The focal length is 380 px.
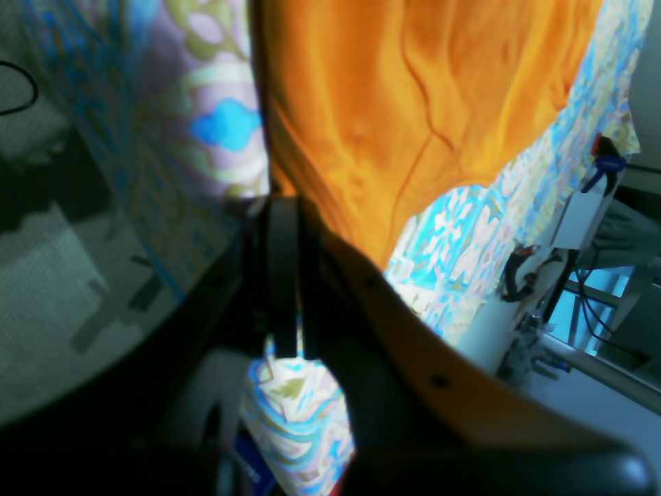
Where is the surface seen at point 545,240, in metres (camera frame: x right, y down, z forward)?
(0.379, -0.013, 0.714)

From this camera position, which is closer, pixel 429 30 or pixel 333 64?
pixel 333 64

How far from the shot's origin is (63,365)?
0.86m

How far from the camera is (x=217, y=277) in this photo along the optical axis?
0.08 metres

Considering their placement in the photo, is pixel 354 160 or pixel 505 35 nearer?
pixel 354 160

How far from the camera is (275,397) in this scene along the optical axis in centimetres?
17.5

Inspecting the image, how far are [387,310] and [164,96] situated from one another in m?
0.07

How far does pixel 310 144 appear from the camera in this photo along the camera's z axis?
0.11 meters

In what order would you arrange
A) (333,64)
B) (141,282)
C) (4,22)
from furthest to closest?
(141,282) > (4,22) > (333,64)

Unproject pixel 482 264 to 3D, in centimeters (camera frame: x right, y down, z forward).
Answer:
(14.9, 1.6, 39.2)

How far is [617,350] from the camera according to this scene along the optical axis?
114.8 cm

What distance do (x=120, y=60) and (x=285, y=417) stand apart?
0.17m

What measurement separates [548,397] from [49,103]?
2362 mm

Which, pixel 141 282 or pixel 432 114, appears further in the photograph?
pixel 141 282

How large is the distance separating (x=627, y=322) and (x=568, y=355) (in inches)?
10.18

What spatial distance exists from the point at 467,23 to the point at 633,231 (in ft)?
7.07

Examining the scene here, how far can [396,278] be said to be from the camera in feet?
0.73

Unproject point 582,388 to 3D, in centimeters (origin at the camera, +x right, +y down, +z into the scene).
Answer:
(118.3, 66.5, 191.4)

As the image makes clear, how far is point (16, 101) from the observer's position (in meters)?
0.62

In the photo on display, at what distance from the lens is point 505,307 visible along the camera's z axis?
2.170ft

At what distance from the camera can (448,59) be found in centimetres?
15.2

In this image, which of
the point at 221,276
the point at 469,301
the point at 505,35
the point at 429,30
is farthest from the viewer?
the point at 469,301

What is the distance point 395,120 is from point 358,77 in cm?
2.4
